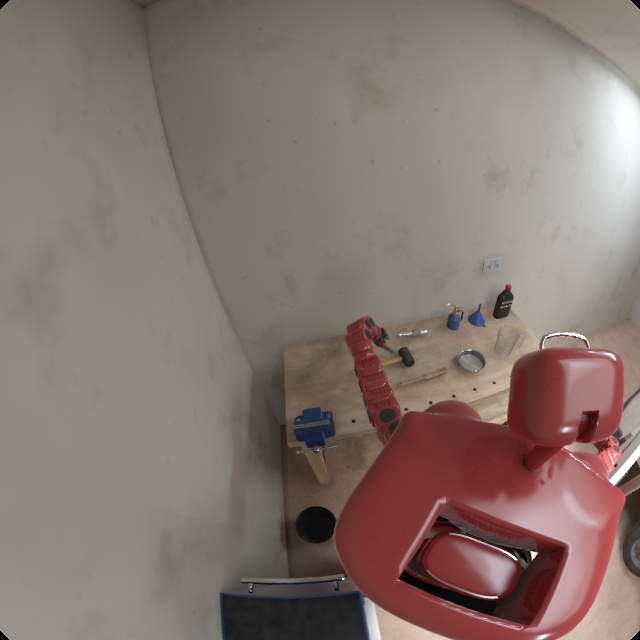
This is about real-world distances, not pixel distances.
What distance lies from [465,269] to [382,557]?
1456 millimetres

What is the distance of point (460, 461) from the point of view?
361mm

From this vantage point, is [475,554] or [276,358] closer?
[475,554]

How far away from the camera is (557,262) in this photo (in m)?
1.382

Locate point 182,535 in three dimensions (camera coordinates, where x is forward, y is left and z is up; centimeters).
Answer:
(51.1, 38.5, -60.4)

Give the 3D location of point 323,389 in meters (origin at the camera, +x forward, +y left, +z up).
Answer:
(1.266, -0.017, -0.335)

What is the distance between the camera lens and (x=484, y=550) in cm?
27.9

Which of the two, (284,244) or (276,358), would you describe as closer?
(284,244)

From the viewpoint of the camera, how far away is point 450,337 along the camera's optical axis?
139.1 centimetres

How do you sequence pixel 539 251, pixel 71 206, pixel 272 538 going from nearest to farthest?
pixel 71 206, pixel 272 538, pixel 539 251

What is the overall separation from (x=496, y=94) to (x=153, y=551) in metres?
2.066

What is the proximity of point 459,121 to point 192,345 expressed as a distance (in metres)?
1.481

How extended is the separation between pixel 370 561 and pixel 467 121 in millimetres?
1503

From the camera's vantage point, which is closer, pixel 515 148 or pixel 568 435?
pixel 568 435

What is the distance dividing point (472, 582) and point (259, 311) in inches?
53.92

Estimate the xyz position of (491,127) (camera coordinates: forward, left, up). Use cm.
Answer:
(86.4, -81.9, 91.9)

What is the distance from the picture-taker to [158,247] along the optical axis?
76.6 centimetres

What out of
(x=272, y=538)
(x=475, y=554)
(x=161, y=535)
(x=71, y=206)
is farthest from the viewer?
(x=272, y=538)

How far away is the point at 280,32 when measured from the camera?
0.591 metres

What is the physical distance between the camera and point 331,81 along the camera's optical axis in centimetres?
75.2

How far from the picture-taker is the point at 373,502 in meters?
0.344

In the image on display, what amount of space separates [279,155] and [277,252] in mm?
441

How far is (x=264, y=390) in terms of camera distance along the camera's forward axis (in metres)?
1.793
